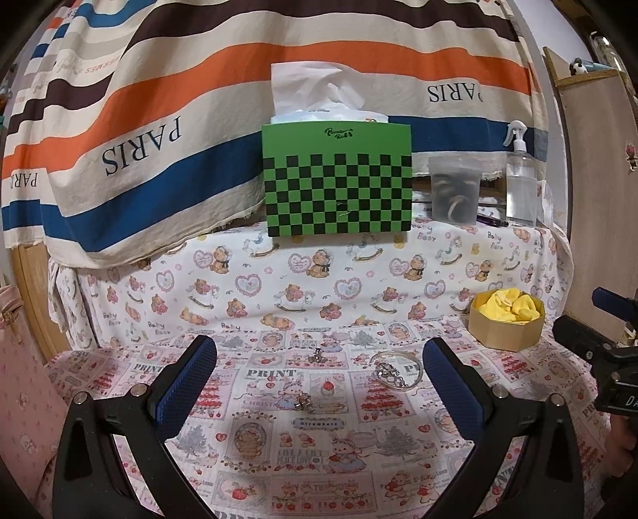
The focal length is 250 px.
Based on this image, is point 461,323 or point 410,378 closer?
point 410,378

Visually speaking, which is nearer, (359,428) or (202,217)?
(359,428)

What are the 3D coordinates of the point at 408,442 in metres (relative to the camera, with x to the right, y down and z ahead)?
(0.074, 0.142, 0.150)

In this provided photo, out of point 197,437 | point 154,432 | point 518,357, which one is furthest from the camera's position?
point 518,357

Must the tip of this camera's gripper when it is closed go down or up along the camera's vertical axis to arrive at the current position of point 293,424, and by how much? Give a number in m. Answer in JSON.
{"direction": "down", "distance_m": 0.100}

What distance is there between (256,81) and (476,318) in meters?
0.439

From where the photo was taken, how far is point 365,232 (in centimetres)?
28.2

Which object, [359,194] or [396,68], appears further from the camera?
[396,68]

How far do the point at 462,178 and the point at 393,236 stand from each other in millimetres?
148

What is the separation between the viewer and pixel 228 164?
0.944 feet

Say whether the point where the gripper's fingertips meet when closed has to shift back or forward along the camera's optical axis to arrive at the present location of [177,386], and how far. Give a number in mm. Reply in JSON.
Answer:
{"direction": "back", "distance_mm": 63}

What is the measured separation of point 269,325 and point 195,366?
269 millimetres

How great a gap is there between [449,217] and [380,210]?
0.139 meters

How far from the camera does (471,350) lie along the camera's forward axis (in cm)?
25.4

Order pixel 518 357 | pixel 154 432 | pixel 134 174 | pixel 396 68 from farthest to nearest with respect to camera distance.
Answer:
pixel 396 68
pixel 134 174
pixel 518 357
pixel 154 432

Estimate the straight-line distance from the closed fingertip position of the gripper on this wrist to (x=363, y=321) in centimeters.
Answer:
22.9

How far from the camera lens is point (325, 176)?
257 millimetres

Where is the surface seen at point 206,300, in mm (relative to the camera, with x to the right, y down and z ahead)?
(-158, 48, 323)

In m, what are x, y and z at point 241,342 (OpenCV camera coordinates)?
(-0.103, 0.103, 0.310)

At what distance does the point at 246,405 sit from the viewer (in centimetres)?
19.8

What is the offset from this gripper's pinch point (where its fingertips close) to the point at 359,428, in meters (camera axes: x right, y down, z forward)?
(0.036, 0.103, 0.043)

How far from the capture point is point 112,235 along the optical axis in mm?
251

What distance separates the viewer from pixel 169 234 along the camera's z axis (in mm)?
285

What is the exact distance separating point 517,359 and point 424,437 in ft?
0.568

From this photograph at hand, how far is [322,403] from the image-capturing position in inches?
8.04

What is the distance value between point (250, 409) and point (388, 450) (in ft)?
0.419

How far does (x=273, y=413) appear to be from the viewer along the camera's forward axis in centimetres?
19.1
